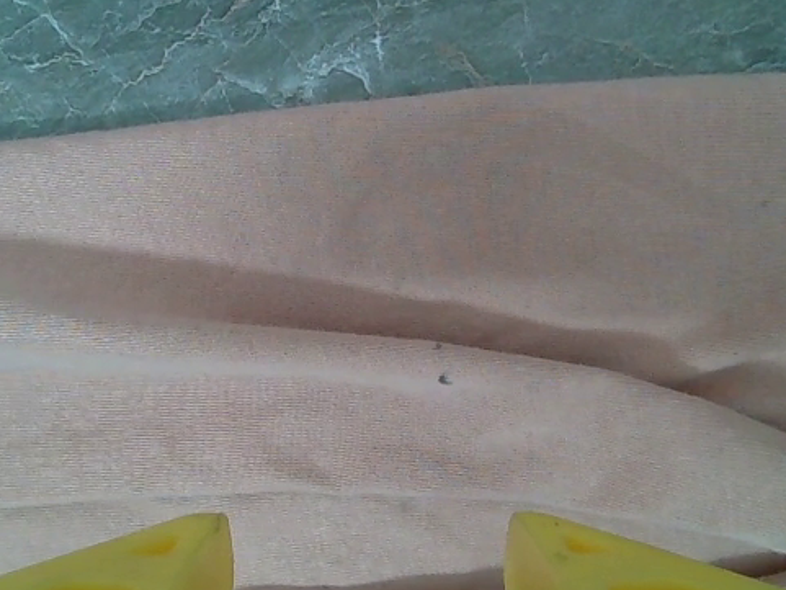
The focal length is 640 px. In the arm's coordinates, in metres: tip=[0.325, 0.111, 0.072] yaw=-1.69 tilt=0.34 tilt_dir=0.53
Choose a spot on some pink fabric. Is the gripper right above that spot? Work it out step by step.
Pink fabric: pixel (368, 330)
Going straight down, the gripper lands at: (417, 412)
Gap right in the image ≈ -0.012 m
Gap up in the image ≈ 0.019 m
Image right, in the arm's axes = (cos(yaw), sin(yaw)) = (cos(-1.69), sin(-1.69)) = (-0.119, -0.993)
Image up, in the arm's axes = (-sin(yaw), cos(yaw)) = (0.993, -0.119)
Move = gap right * image right + gap up * image up = -0.012 * (-0.119, -0.993) + 0.019 * (0.993, -0.119) = (0.020, 0.010) m
Target = tip + move = (0.325, 0.111) + (0.020, 0.010) = (0.345, 0.121) m
Length of the move = sqrt(0.020^2 + 0.010^2) = 0.022 m
Lined up (within 0.02 m)? 0.022 >= 0.02, so no
